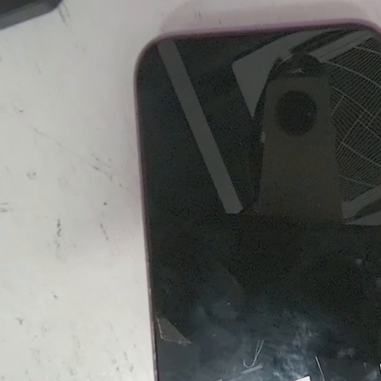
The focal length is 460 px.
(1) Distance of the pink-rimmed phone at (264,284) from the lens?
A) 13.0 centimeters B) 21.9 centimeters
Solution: A
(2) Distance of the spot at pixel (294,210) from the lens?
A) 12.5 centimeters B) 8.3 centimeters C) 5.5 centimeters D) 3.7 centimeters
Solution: A
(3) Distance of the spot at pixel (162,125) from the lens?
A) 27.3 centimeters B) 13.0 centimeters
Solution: B
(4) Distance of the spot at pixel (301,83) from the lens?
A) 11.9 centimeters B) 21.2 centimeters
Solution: A
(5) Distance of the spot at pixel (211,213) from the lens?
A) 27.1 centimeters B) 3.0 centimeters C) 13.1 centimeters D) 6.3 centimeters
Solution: C
